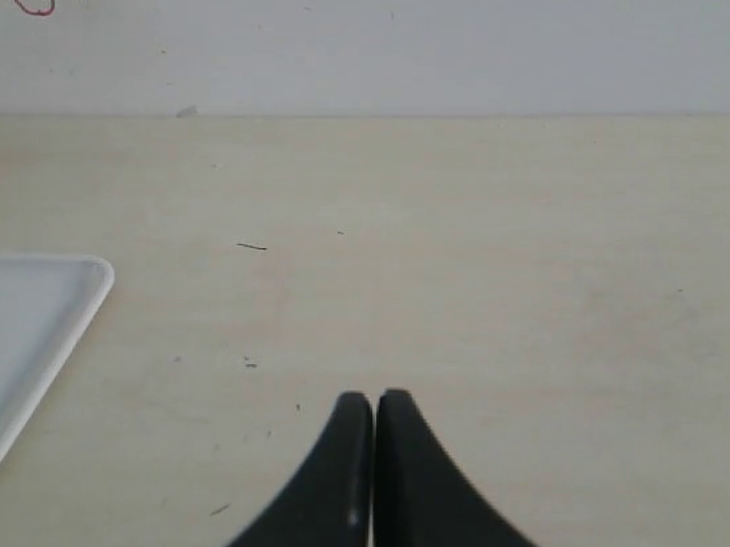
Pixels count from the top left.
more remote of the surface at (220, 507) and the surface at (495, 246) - The surface at (495, 246)
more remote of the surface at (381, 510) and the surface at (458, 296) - The surface at (458, 296)
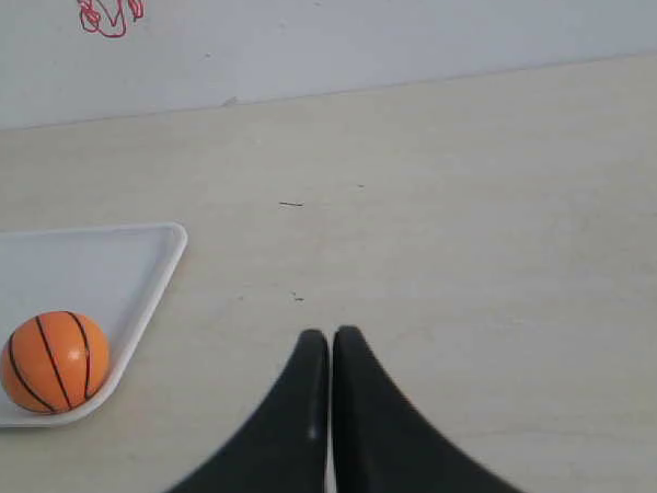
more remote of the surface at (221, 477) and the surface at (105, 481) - The surface at (105, 481)
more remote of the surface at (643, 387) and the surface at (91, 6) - The surface at (91, 6)
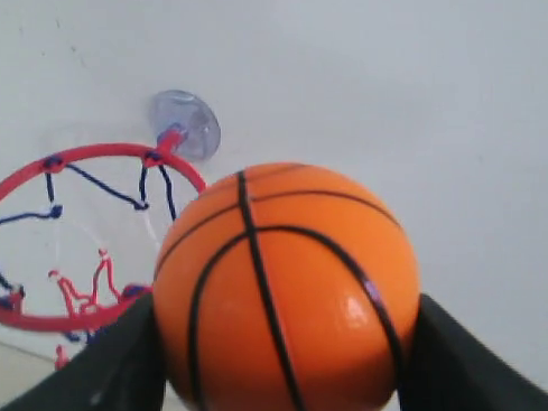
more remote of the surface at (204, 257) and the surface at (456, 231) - The surface at (456, 231)
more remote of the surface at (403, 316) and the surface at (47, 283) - The surface at (47, 283)
